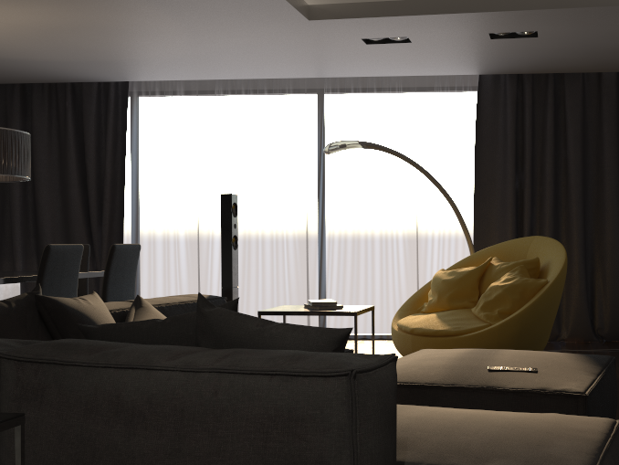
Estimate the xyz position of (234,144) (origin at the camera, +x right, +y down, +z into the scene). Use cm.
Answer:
(-73, -88, 830)

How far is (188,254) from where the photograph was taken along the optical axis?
27.4 ft

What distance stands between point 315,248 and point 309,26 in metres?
2.80

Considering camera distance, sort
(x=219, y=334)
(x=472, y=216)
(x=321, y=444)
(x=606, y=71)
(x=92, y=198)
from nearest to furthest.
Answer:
(x=321, y=444) < (x=219, y=334) < (x=606, y=71) < (x=472, y=216) < (x=92, y=198)

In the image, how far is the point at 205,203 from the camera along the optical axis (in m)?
8.32

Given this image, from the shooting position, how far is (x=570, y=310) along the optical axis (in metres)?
7.26

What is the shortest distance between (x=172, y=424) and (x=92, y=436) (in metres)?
0.23

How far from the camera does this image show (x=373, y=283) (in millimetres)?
7904

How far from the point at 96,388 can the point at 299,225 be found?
19.8 ft

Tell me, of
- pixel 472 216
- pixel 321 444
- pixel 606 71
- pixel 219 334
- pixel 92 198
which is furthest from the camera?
pixel 92 198

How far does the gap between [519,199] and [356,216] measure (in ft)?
5.35

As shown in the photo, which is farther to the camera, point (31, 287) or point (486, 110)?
point (31, 287)

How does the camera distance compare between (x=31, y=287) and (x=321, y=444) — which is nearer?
(x=321, y=444)

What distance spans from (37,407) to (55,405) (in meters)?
0.06

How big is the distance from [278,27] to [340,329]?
405 centimetres

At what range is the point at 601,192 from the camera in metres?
7.17

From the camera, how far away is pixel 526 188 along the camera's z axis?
7269 mm

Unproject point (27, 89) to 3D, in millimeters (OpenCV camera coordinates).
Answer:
(-2742, -1410, 8555)

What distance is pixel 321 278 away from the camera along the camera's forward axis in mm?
8017

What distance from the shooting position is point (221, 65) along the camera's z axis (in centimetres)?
717

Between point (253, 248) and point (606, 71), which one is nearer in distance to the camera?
point (606, 71)

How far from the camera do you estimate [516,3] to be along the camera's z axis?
5.22 metres

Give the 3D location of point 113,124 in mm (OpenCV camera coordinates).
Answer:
(-1880, -1053, 8303)
